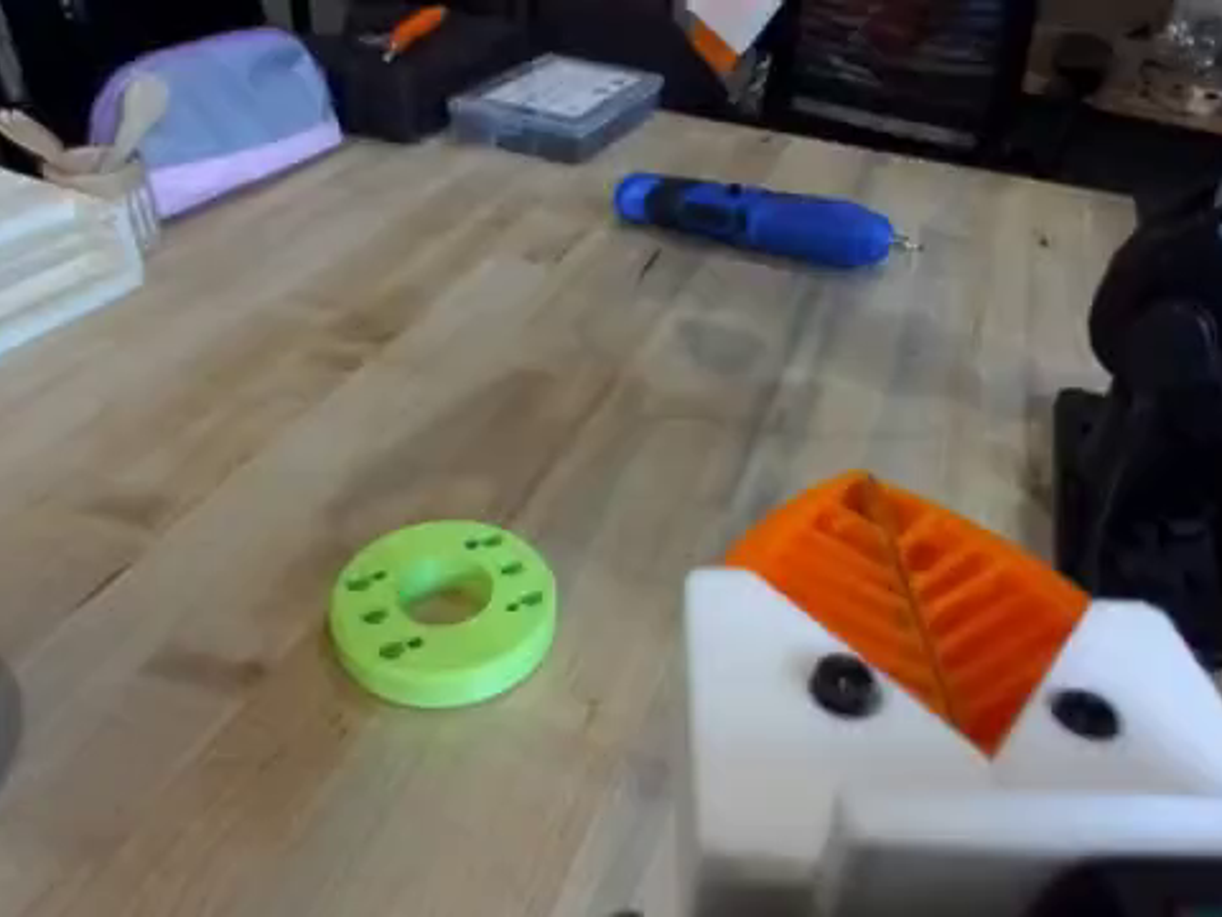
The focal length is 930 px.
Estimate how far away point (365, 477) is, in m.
0.450
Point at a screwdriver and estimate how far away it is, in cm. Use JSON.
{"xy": [752, 220], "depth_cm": 67.0}
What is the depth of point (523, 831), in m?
0.310
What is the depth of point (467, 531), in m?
0.394
